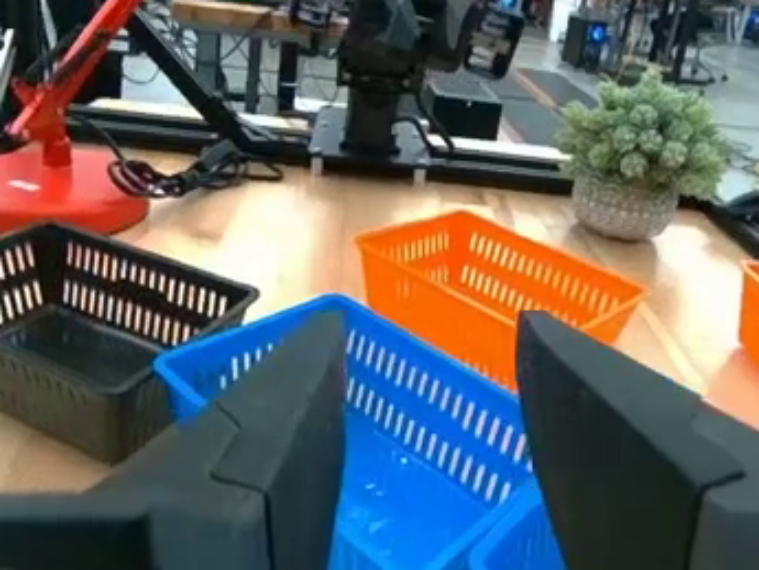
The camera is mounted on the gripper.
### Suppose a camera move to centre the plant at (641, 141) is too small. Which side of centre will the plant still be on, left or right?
right

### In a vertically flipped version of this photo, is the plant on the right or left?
right

